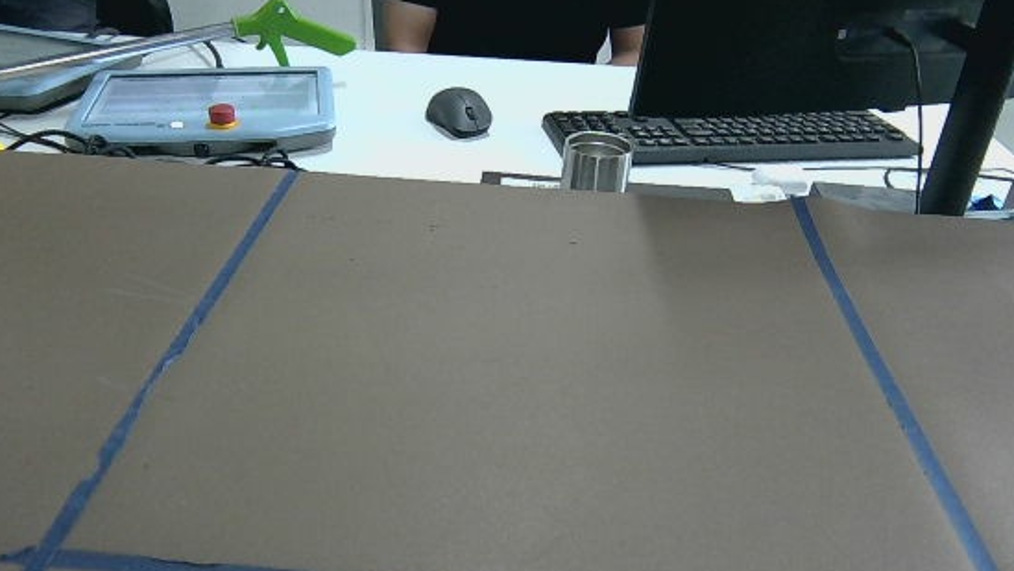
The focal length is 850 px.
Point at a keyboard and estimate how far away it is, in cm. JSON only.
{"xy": [820, 133], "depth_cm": 103.6}
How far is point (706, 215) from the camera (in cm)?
64.6
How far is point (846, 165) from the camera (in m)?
1.00
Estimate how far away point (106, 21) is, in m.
1.60
